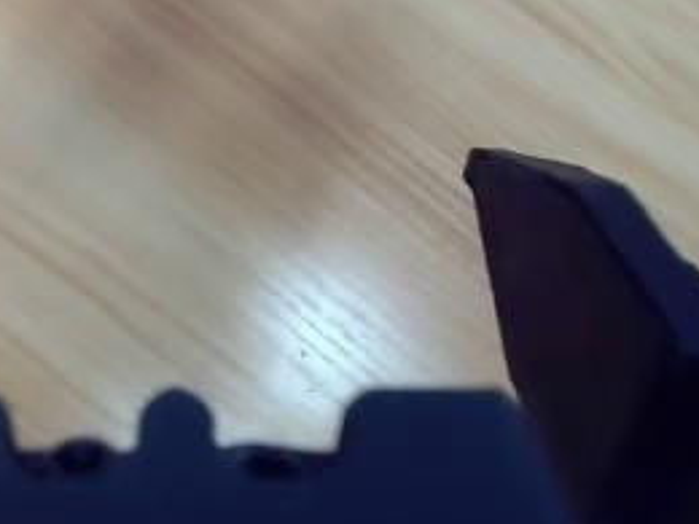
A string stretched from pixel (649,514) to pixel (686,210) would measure 7.3 inches.
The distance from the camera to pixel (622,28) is 10.0 inches.
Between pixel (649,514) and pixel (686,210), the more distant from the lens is pixel (686,210).
